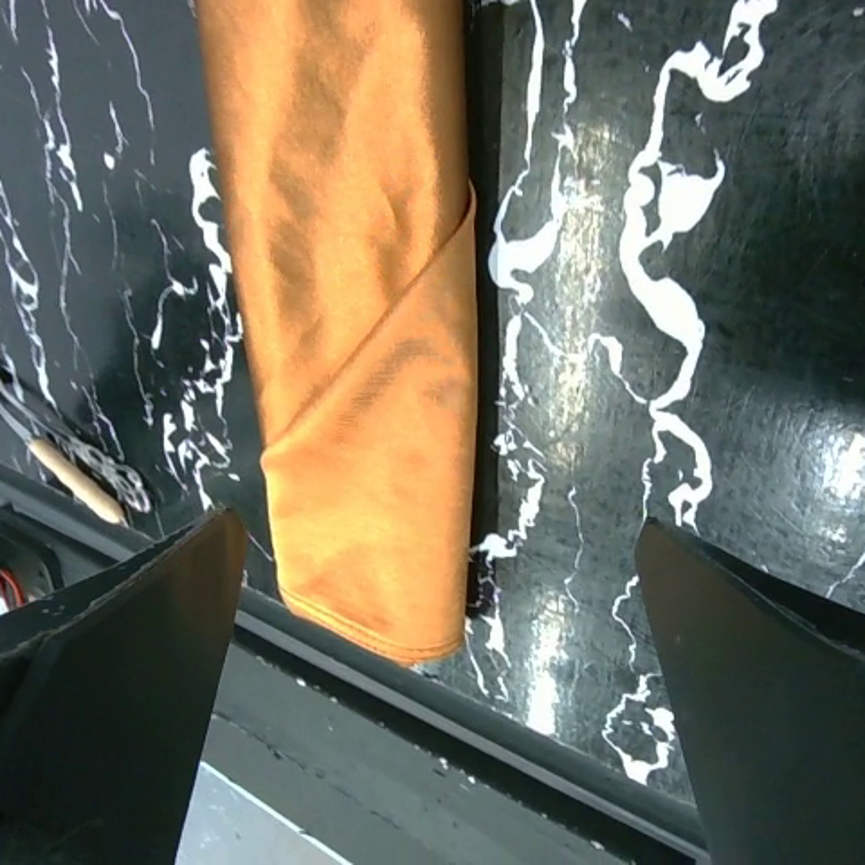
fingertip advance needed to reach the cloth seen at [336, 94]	0.117 m
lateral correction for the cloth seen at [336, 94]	left: 0.027 m
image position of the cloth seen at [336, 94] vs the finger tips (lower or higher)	higher
